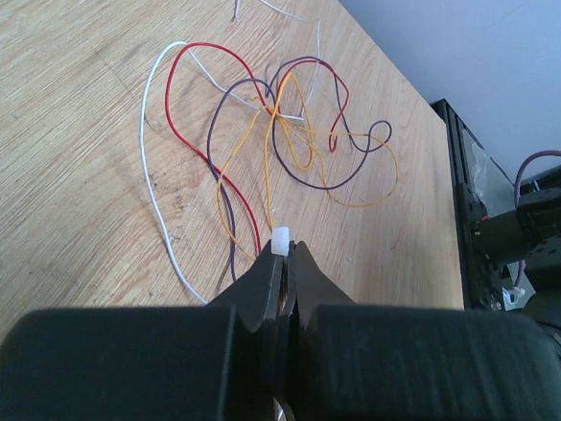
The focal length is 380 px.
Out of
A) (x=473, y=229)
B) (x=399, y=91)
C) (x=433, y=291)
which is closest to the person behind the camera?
(x=433, y=291)

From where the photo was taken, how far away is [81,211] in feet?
0.611

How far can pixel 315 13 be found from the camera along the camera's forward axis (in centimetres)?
46.3

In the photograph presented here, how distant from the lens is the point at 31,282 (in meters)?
0.160

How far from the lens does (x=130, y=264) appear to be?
192 millimetres

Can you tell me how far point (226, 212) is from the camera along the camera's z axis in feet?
0.810

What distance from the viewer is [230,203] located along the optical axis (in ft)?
0.826

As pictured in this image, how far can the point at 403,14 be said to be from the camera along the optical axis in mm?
597

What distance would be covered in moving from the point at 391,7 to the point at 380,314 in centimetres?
67.3

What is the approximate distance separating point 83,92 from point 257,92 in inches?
5.76

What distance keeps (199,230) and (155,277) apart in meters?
0.041

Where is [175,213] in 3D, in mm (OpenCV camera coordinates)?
(-61, 2, 221)

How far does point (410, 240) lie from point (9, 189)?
349mm

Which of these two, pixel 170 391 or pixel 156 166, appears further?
pixel 156 166

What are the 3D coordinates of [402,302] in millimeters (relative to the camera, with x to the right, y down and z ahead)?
(111, 84, 339)

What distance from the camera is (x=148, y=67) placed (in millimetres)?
251

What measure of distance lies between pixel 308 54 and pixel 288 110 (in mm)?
109

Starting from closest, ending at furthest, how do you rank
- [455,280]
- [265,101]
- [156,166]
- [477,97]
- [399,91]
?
[156,166] → [265,101] → [455,280] → [399,91] → [477,97]

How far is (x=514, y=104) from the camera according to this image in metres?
0.665

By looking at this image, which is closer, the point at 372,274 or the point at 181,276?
the point at 181,276

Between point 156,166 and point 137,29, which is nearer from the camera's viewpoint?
point 156,166

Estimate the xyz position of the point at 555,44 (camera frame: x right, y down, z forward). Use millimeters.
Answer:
(433, -261, 577)

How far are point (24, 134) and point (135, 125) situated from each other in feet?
0.197
